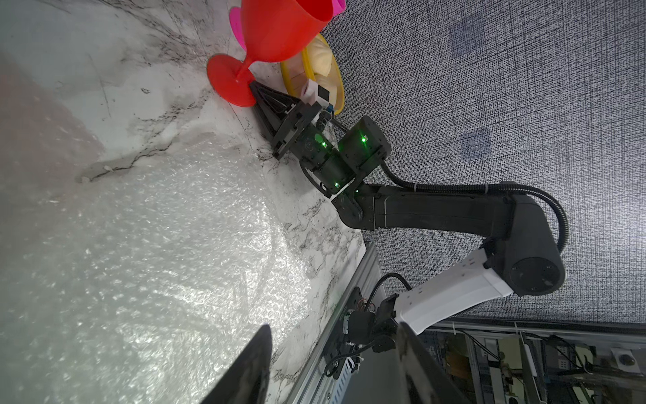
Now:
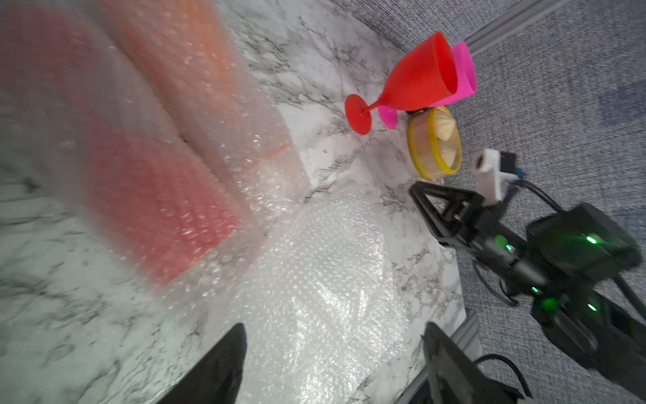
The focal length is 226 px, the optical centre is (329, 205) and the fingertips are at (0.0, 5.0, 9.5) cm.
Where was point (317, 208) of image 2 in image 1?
[144, 182]
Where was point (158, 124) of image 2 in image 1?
out of view
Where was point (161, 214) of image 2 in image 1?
out of view
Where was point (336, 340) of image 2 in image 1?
[221, 340]
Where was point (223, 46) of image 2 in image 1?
out of view
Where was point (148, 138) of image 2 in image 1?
out of view
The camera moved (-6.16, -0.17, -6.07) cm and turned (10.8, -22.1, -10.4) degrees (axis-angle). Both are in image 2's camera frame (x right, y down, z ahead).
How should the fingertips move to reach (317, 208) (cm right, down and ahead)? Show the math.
Same point in image 1: (144, 182)
Lens distortion: small
Without the rotation = (144, 182) rotated by (-10.8, 22.1, 10.4) degrees = (262, 206)
Parallax in x = 262 − 317 = -55 px
Pixels from centre = 262 − 329 = -67 px
Depth = (focal length × move right − pixels from centre × move ahead) / parallax = (226 × (-6.16) − (-67) × (-6.07)) / (-55) = (-1392.16 − 406.69) / (-55) = -1798.85 / (-55) = 32.7 cm
Right of the camera = (x − centre x) × depth / focal length = (317 − 329) × 32.7 / 226 = -1.7 cm
Down from the camera = (y − centre y) × depth / focal length = (208 − 205) × 32.7 / 226 = 0.4 cm
Offset = (right, down, depth) − fingertips = (-1.7, 0.4, 32.7) − (0.0, 5.0, 9.5) = (-1.7, -4.6, 23.2) cm
Between the fingers? no
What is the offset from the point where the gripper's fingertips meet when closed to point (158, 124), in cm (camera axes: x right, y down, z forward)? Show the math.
Same point in image 1: out of view, so can't triangulate
Estimated depth ≈ 15.9 cm
Right of the camera ≈ -12.1 cm
Down from the camera ≈ -5.4 cm
Offset = (right, down, depth) − fingertips = (-12.1, -5.4, 15.9) − (0.0, 5.0, 9.5) = (-12.1, -10.4, 6.4) cm
Between the fingers? no
